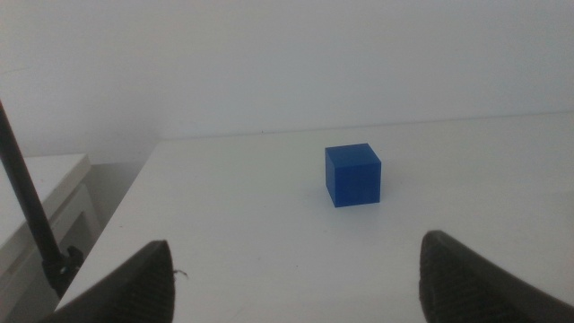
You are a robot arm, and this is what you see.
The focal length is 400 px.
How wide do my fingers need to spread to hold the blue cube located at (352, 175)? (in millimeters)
Roughly 61 mm.
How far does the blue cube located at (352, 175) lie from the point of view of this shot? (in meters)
That's 0.425 m.
